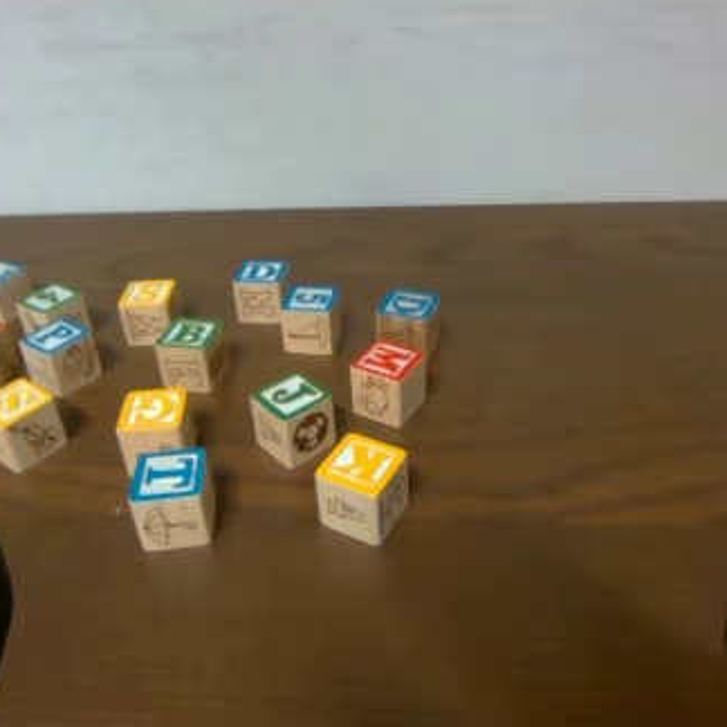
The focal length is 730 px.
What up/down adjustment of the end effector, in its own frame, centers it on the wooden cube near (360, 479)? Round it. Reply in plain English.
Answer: Move 0.11m down.
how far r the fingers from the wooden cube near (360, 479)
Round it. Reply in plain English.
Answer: 0.21m.
